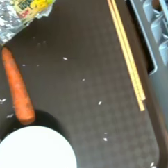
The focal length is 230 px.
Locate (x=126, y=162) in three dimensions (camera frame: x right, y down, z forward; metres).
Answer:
(0.071, 0.135, 0.392)

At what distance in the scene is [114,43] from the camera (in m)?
0.429

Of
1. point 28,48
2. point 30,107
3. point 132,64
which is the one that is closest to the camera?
point 30,107

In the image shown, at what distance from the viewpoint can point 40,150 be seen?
1.150ft

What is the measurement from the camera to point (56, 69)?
1.303 feet

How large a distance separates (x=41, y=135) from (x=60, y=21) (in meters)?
0.211

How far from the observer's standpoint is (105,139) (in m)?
0.392

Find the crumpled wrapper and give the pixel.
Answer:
[10, 4]

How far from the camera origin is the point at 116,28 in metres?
0.434

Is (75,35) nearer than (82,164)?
No

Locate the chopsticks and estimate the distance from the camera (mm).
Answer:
[126, 46], 430 mm

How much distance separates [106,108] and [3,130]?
0.178 m

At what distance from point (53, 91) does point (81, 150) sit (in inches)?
4.34

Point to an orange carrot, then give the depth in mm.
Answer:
(18, 86), 357 mm

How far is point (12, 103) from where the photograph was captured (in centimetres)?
37.1

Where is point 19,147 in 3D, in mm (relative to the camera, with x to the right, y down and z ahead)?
(-97, 95, 335)

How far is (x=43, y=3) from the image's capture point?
1.297ft

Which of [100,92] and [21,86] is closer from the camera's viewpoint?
[21,86]

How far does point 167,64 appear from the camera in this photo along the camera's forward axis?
37.9cm

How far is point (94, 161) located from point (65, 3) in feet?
0.952
